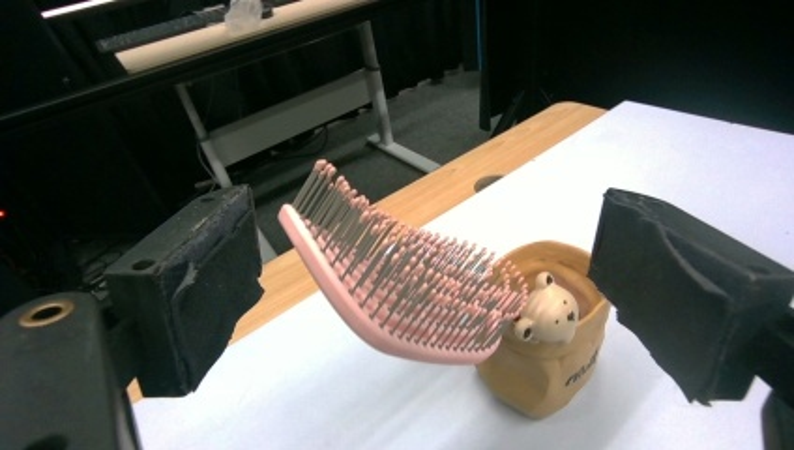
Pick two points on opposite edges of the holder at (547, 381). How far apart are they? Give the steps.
Physical span ≈ 10.7 cm
Edges: (523, 414), (569, 244)
Apparent span = sqrt((569 - 523)^2 + (414 - 244)^2) = 176 px
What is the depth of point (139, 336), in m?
0.068
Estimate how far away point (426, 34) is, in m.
2.250
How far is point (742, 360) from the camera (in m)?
0.067
